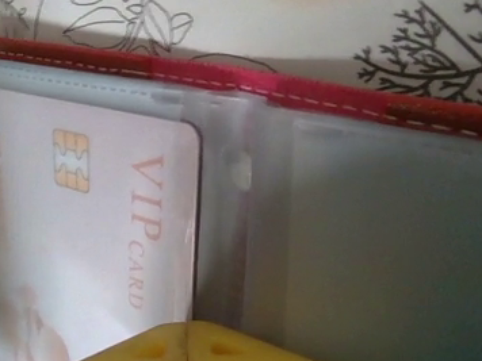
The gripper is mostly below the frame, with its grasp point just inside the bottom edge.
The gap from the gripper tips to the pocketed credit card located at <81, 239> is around 31 millimeters.
